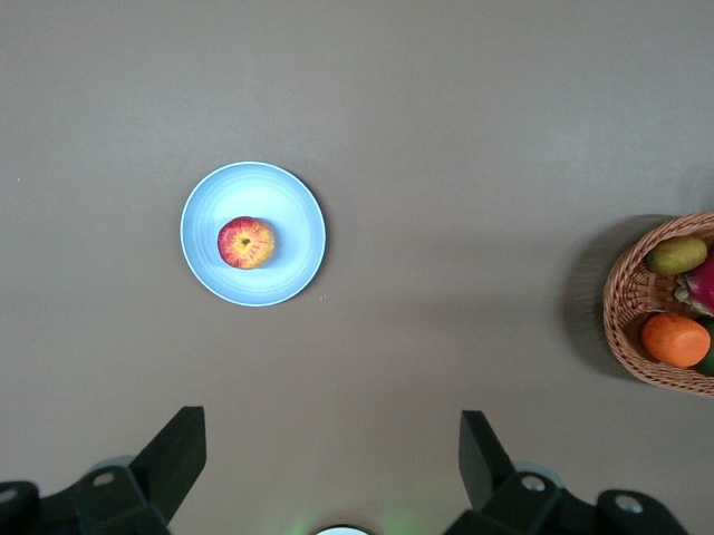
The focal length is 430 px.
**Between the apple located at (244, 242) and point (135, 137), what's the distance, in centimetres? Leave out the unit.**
22

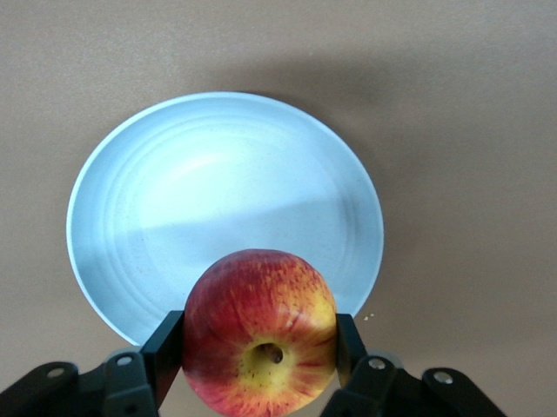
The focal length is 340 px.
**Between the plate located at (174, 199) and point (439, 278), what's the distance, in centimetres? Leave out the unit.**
21

